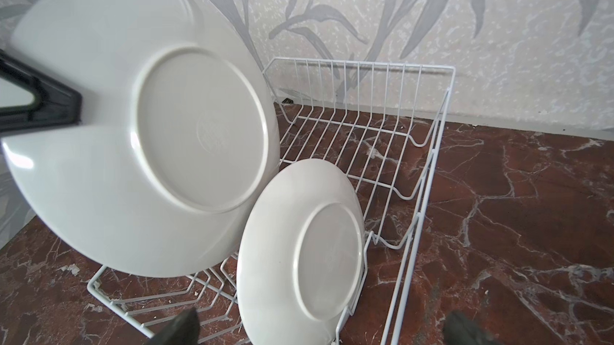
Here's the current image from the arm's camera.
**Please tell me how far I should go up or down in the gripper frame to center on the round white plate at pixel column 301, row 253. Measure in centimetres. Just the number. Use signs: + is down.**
6.2

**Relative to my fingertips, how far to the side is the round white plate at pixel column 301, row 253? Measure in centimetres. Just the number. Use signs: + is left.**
1.2

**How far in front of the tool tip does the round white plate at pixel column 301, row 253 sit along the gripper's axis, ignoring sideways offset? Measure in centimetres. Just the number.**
10.3

